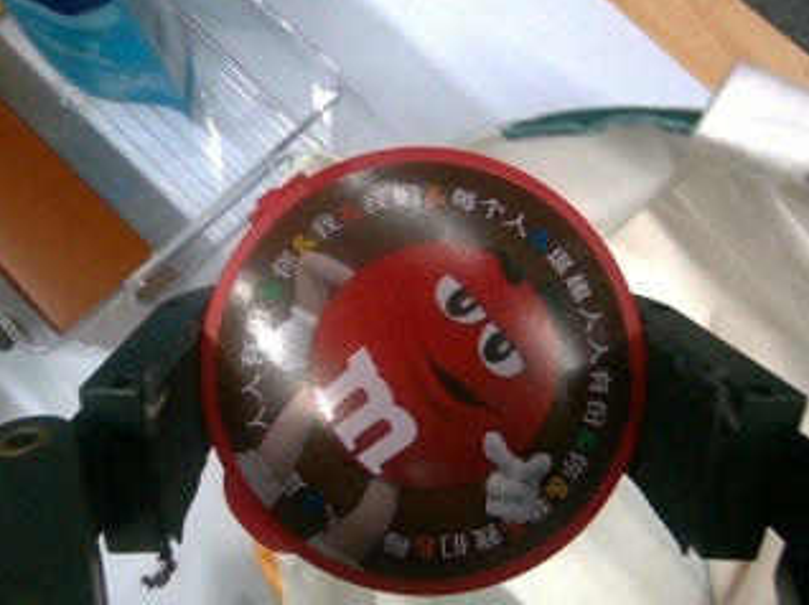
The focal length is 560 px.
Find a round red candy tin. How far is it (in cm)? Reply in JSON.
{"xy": [426, 362], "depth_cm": 8.3}
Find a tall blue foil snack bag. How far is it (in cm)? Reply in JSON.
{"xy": [108, 39], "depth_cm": 22.6}
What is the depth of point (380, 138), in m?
0.30
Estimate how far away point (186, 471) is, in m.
0.08
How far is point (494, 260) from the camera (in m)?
0.08
